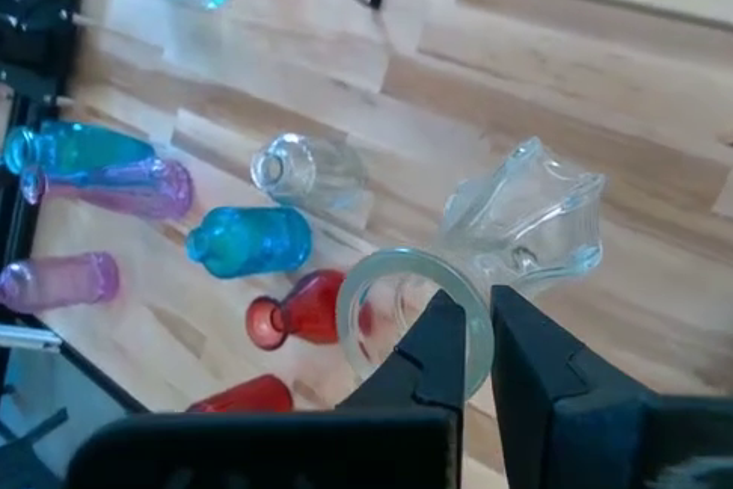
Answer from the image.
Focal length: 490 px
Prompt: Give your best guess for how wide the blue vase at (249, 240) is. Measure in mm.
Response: 57 millimetres

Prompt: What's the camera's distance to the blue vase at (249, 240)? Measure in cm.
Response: 41.8 centimetres

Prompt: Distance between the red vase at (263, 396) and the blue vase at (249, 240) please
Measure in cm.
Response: 16.6 centimetres

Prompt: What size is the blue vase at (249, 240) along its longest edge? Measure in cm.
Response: 11.2 centimetres

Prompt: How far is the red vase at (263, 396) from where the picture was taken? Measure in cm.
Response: 47.8 centimetres

